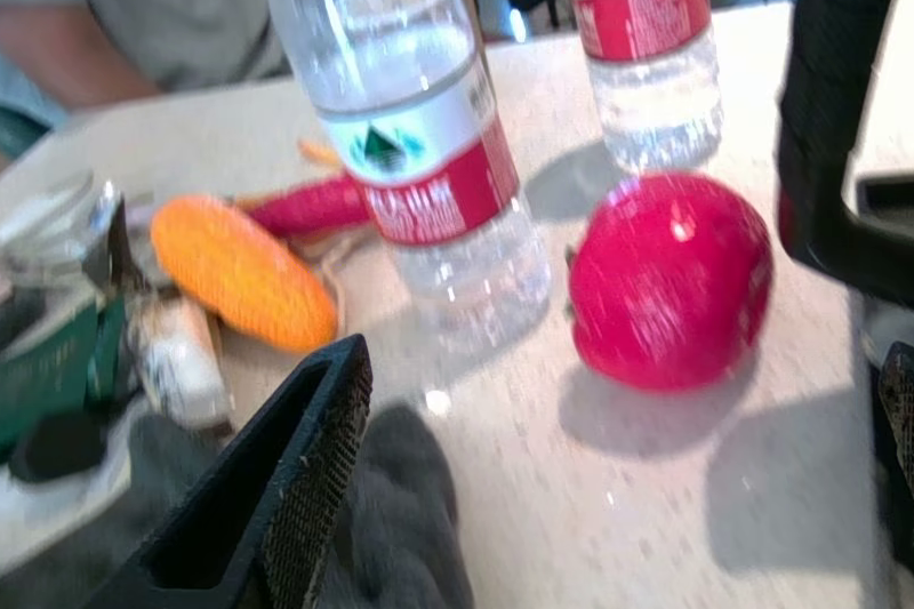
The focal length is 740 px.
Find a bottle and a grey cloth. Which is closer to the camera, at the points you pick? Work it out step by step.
Bottle: at (379, 45), depth: about 23.5 cm
Grey cloth: at (186, 27), depth: about 81.9 cm
Comparison: 23.5 < 81.9
Answer: bottle
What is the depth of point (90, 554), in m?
0.274
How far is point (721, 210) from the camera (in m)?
0.250
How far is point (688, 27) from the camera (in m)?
0.336
